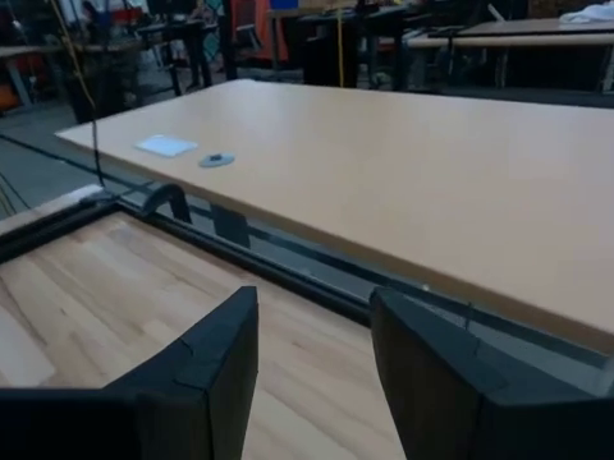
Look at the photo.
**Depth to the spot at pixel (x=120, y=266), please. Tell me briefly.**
The camera sees the spot at pixel (x=120, y=266) at a depth of 23.3 in.

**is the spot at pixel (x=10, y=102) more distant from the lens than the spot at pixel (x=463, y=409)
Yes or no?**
yes

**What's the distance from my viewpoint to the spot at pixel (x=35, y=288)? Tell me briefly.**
Looking through the camera, the spot at pixel (x=35, y=288) is about 21.9 in away.

